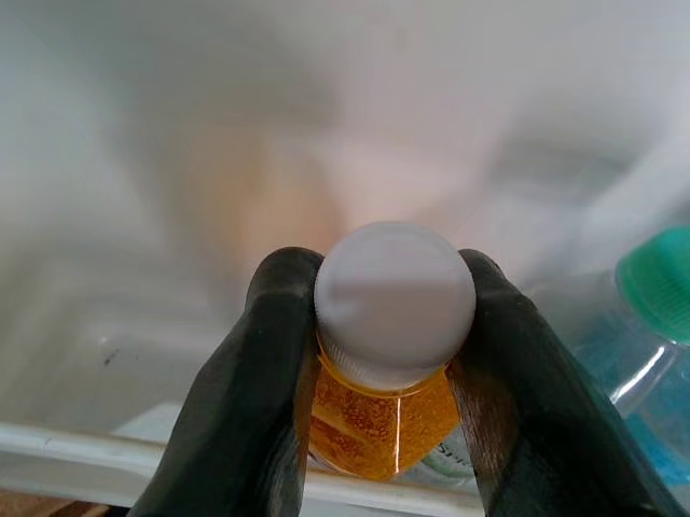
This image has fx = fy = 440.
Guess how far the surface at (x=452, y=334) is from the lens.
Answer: Around 7.4 cm.
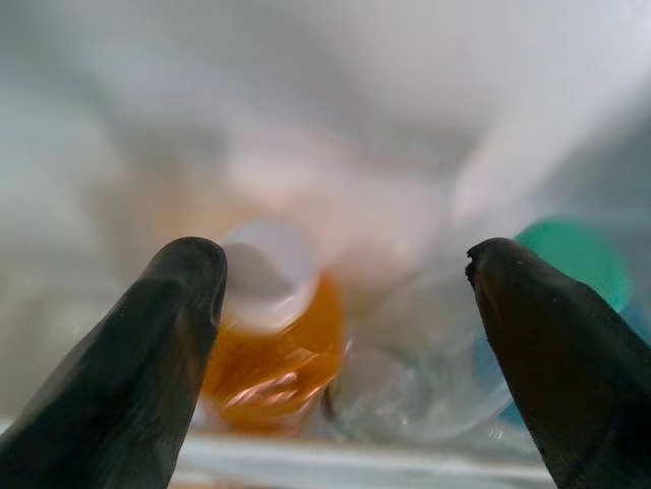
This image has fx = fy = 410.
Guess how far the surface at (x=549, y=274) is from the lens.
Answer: Around 7.9 cm.
